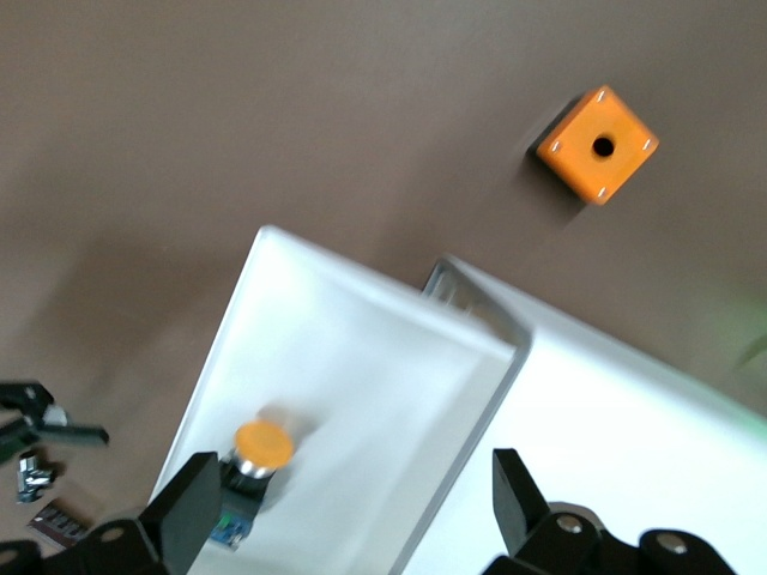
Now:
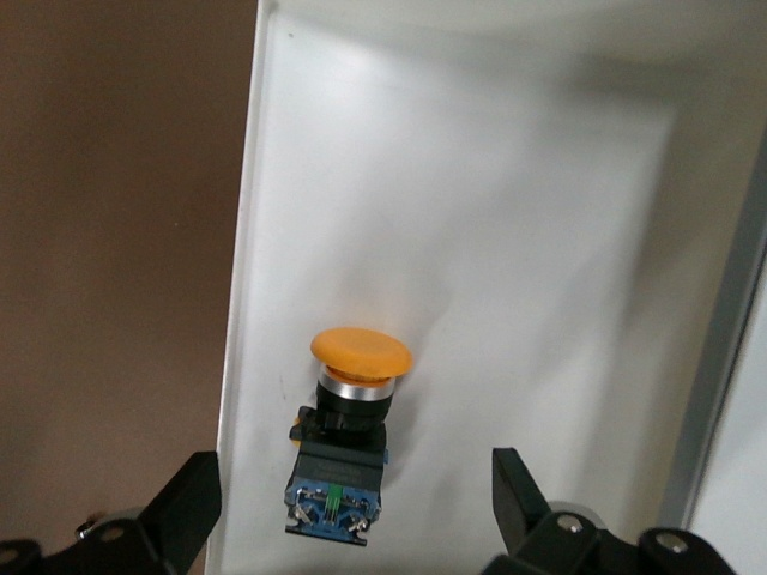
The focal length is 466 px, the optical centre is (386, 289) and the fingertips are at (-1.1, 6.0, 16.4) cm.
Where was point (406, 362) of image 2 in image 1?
[287, 457]
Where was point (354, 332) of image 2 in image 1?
[263, 430]
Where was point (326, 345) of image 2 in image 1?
[244, 437]
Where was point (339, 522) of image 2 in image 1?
[224, 535]
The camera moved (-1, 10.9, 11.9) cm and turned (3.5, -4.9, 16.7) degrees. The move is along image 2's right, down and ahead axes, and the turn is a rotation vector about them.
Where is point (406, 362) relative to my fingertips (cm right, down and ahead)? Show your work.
Match in image 1: (287, 457)
Lens distortion: small
Without the rotation = (287, 457) rotated by (-3.5, 4.9, -16.7) degrees = (383, 504)
Disparity in y = 504 - 362 = 142 px
Pixels from centre = 504 - 289 = 215 px
Depth = (focal length * move down - pixels from centre * move ahead) / disparity = (466 * 10.9 - 215 * 11.9) / 142 = (5079.4 - 2558.5) / 142 = 2520.9 / 142 = 17.8 cm
Right of the camera = (x - centre x) * depth / focal length = (406 - 386) * 17.8 / 466 = 0.8 cm
Down from the camera = (y - centre y) * depth / focal length = (362 - 289) * 17.8 / 466 = 2.8 cm
Offset = (right, down, depth) - fingertips = (0.8, 2.8, 17.8) - (-1.1, 6.0, 16.4) = (1.9, -3.2, 1.4) cm
Is that point where the fingertips would close? no
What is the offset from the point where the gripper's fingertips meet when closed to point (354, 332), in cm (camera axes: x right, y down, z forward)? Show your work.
Match in image 1: (263, 430)
Lens distortion: small
Without the rotation = (263, 430) rotated by (-3.5, 4.9, -16.7) degrees = (352, 483)
Disparity in y = 483 - 332 = 151 px
Pixels from centre = 483 - 289 = 194 px
Depth = (focal length * move down - pixels from centre * move ahead) / disparity = (466 * 10.9 - 194 * 11.9) / 151 = (5079.4 - 2308.6) / 151 = 2770.8 / 151 = 18.3 cm
Right of the camera = (x - centre x) * depth / focal length = (354 - 386) * 18.3 / 466 = -1.3 cm
Down from the camera = (y - centre y) * depth / focal length = (332 - 289) * 18.3 / 466 = 1.7 cm
Offset = (right, down, depth) - fingertips = (-1.3, 1.7, 18.3) - (-1.1, 6.0, 16.4) = (-0.2, -4.3, 1.9) cm
Is that point where the fingertips would close? no
